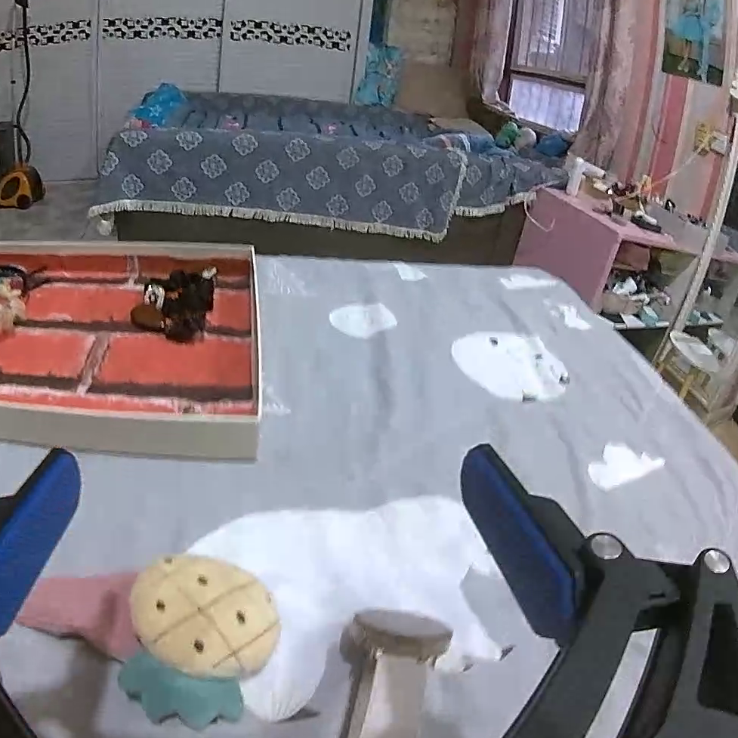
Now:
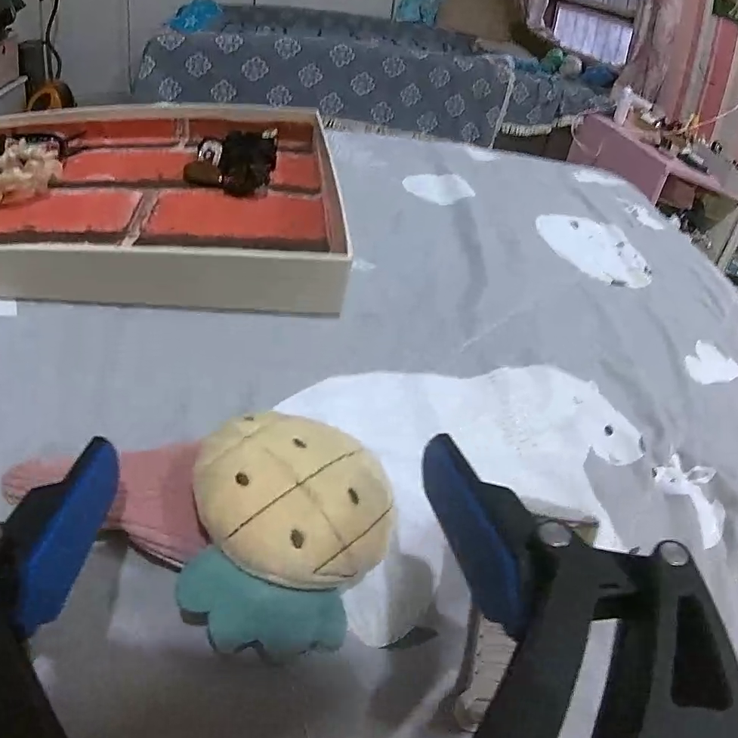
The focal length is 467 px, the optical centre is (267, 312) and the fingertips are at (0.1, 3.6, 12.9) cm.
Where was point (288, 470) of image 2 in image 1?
[192, 600]
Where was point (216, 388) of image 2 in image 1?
[153, 525]
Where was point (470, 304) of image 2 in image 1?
[375, 441]
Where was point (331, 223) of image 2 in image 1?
[254, 374]
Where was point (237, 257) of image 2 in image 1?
[168, 419]
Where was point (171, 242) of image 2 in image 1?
[118, 390]
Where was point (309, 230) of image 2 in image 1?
[237, 377]
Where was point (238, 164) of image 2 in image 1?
[178, 310]
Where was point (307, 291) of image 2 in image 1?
[228, 443]
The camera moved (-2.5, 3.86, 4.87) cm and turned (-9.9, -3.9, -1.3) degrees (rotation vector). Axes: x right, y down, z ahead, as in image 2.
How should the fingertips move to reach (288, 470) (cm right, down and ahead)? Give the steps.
Match in image 1: (192, 600)
Lens distortion: too large to triangulate
Estimated depth ≈ 11.8 cm
Right of the camera ≈ 0.5 cm
Down from the camera ≈ 4.2 cm
From the fingertips = (right, down, depth) - fingertips = (0.5, 4.2, 11.8) - (0.1, 3.6, 12.9) = (0.4, 0.6, -1.1) cm
Between the fingers? yes
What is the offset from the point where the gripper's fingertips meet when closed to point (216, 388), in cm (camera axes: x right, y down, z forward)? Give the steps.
Match in image 1: (153, 525)
Lens distortion: too large to triangulate
Estimated depth ≈ 19.1 cm
Right of the camera = (x - centre x) * depth / focal length = (216 - 267) * 19.1 / 467 = -2.1 cm
Down from the camera = (y - centre y) * depth / focal length = (388 - 312) * 19.1 / 467 = 3.1 cm
From the fingertips = (right, down, depth) - fingertips = (-2.1, 3.1, 19.1) - (0.1, 3.6, 12.9) = (-2.2, -0.5, 6.2) cm
Between the fingers? no
